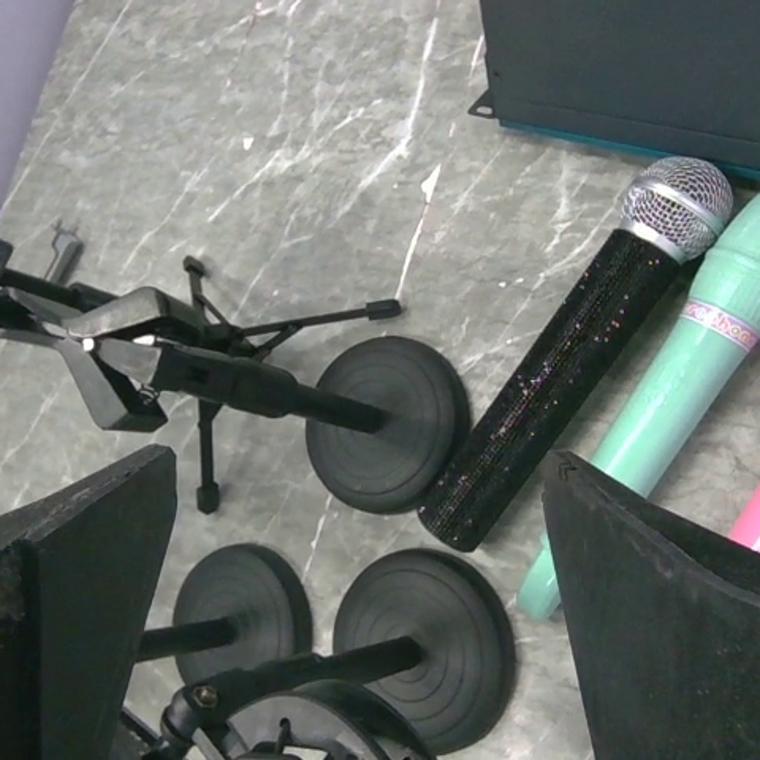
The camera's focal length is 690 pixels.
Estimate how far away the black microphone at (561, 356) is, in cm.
34.1
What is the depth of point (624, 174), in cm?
38.8
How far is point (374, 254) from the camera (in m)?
0.464
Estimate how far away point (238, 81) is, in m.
0.566
